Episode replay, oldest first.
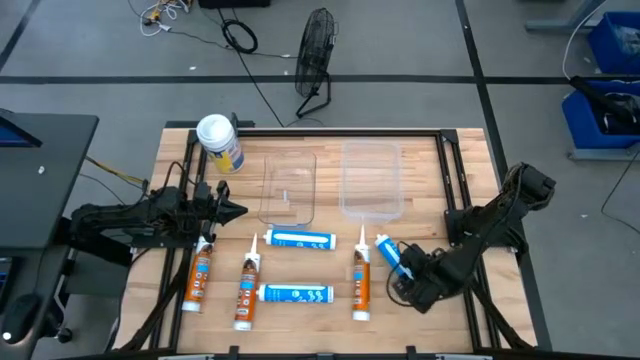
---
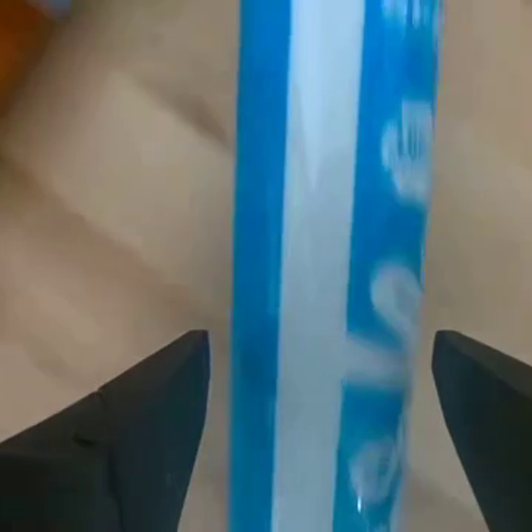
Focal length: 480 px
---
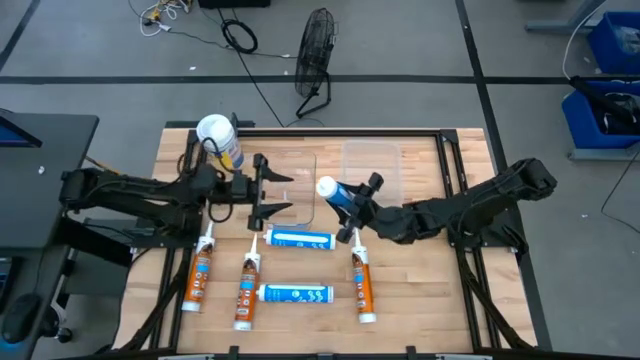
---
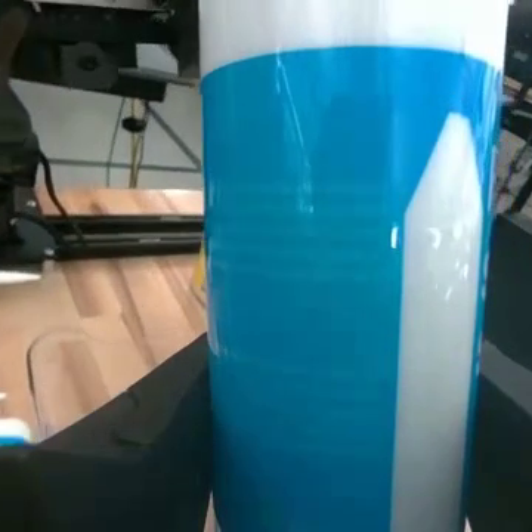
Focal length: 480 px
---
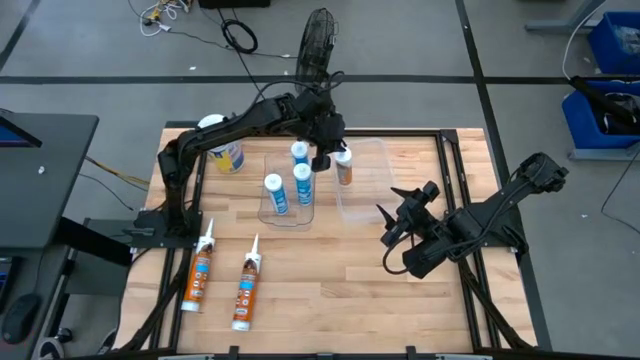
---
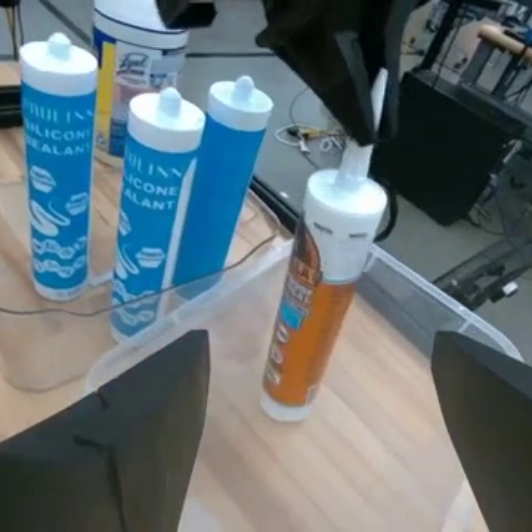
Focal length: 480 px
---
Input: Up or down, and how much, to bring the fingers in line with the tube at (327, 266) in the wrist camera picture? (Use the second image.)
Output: Up: 0.9 inches.
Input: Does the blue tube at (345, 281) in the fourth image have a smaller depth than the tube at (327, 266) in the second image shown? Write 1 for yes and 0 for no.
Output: 1
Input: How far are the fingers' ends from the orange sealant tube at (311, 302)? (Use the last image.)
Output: 8.0 inches.
